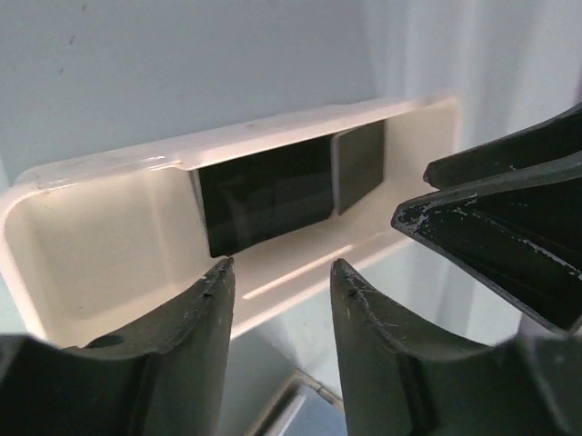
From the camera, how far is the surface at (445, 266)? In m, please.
About 0.442 meters.

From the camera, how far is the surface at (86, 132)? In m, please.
About 0.186 meters.

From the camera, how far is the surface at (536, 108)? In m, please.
About 0.483 meters.

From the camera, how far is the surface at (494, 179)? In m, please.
About 0.160 meters.

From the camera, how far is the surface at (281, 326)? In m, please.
About 0.304 meters.

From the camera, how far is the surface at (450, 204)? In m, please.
About 0.168 meters.

